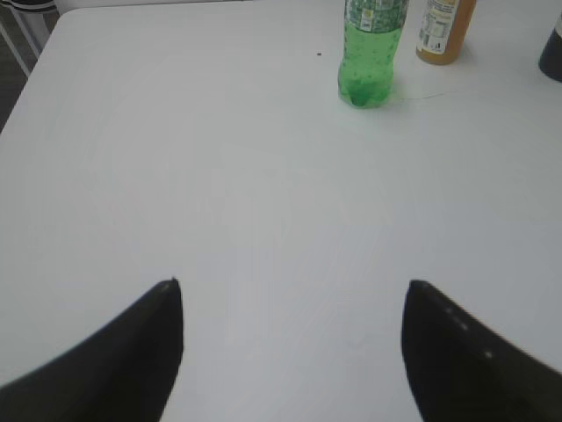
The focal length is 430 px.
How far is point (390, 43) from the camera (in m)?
0.442
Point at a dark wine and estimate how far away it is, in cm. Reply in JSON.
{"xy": [549, 61], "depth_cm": 53.0}
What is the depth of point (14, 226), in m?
0.389
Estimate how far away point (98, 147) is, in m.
0.455
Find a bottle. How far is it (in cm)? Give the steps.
Location: (373, 24)
Endpoints: (344, 50), (394, 55)
Size in pixels = √((394 − 344)² + (55 − 50)²) = 50 px
Physical size ≈ 5.3 cm
Depth = focal length × physical size / size in pixels = 430 × 5.3 / 50 = 45.6 cm
